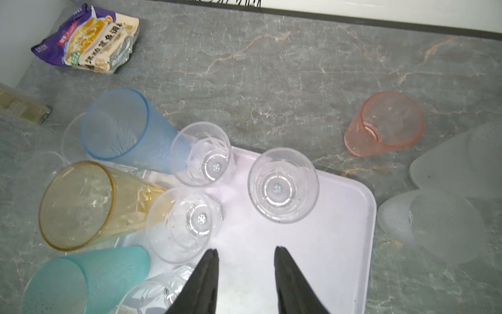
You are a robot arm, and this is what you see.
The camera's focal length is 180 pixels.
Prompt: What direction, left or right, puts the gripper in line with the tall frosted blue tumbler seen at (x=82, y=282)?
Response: left

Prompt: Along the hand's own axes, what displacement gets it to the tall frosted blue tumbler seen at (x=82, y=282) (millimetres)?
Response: 172 mm left, 105 mm down and 45 mm forward

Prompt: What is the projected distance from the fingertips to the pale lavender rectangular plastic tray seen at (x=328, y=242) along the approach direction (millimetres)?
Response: about 123 mm

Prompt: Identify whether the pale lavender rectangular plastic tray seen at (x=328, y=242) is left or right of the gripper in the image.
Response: right

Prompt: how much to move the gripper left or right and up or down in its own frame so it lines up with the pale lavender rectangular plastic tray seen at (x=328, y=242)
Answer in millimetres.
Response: 124 mm right and 141 mm down

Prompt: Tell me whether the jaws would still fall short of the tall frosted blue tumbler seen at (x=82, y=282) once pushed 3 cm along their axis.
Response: yep

